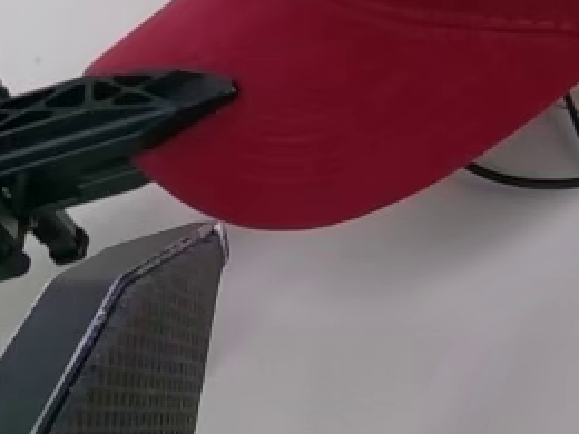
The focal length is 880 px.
i need the depth for the spot at (555, 196)
I need it in cm. A rough figure will do. Spell it out.
thirty-four centimetres
Which is farther away in this picture, the spot at (172, 346) or the spot at (435, 103)?
the spot at (435, 103)
For this image, determine the depth of the spot at (497, 54). I need it in cm. A rough figure will do. Spell it out.
twenty-six centimetres
the depth at the spot at (513, 228) (cm)? A rough figure will do. Spell it out.
thirty-four centimetres
depth of the spot at (210, 270)
I need it in cm. A rough figure will do. Spell it out.
ten centimetres
Give an estimate of the distance between the spot at (513, 228) and the spot at (555, 196). I need it in cm. A rough figure will do. Spell it out.
two centimetres
